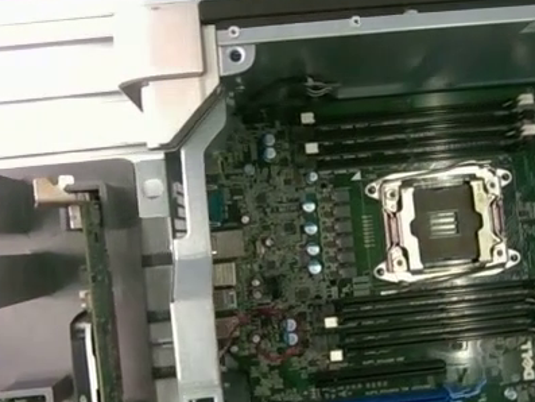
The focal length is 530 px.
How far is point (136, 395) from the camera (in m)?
0.369
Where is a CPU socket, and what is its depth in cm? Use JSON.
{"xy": [442, 213], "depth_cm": 36.2}
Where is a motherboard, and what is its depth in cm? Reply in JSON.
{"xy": [400, 238], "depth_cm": 35.7}
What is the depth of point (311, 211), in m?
0.361
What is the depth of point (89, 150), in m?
0.380
